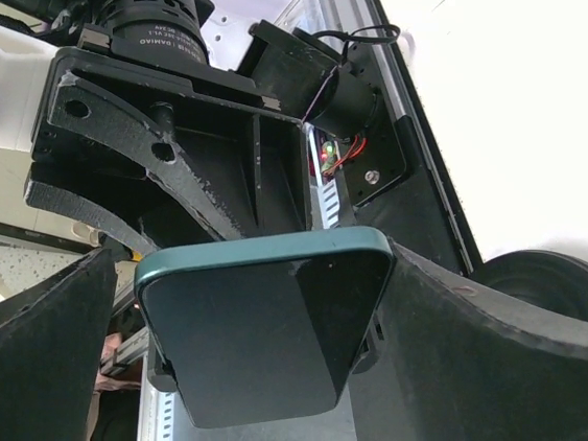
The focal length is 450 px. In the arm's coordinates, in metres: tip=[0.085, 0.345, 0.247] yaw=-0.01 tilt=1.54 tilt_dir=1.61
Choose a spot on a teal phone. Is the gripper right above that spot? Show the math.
Teal phone: pixel (260, 304)
Spot straight below the gripper: (578, 362)
Offset right in the image ≈ 0.008 m (as if seen from straight overhead; perspective puts the point's pixel left of the landing spot)
Offset up in the image ≈ -0.023 m (as if seen from straight overhead; perspective puts the point's pixel above the landing spot)
Image right, in the arm's axes = (cos(yaw), sin(yaw)) = (cos(-0.01), sin(-0.01)) = (1.000, -0.010)
Image up, in the arm's axes = (-sin(yaw), cos(yaw)) = (0.010, 1.000)
Move = offset right × image right + offset up × image up = 0.008 × (1.000, -0.010) + (-0.023) × (0.010, 1.000) = (0.008, -0.023) m
Goal = tip + move = (0.085, 0.345) + (0.008, -0.023) = (0.093, 0.322) m
Distance to move = √(0.008² + (-0.023)²) = 0.024 m
Lined up (within 0.02 m)? 0.024 ≥ 0.02, so no
